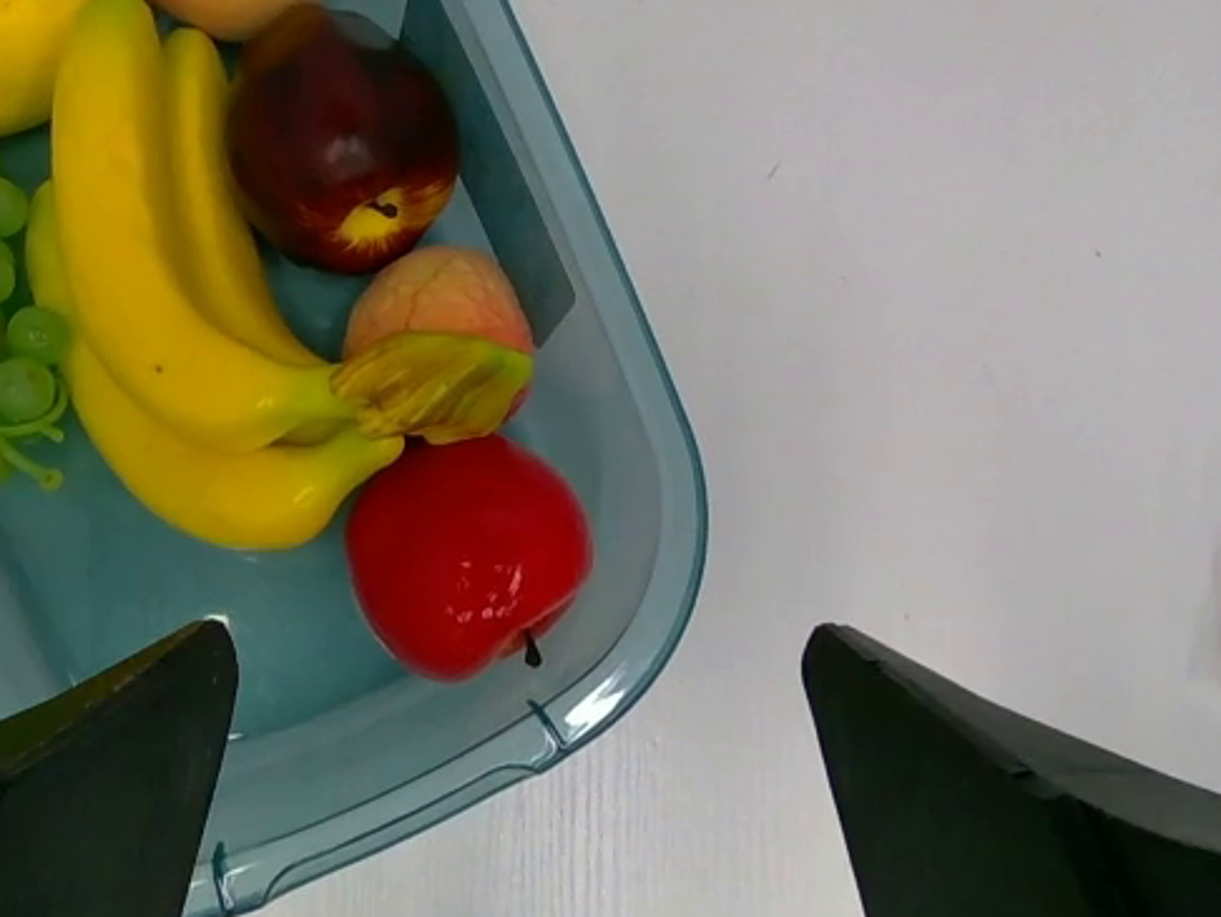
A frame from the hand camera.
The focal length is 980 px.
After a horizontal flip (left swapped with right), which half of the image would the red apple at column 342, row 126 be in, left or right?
right
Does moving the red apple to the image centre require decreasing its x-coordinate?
no
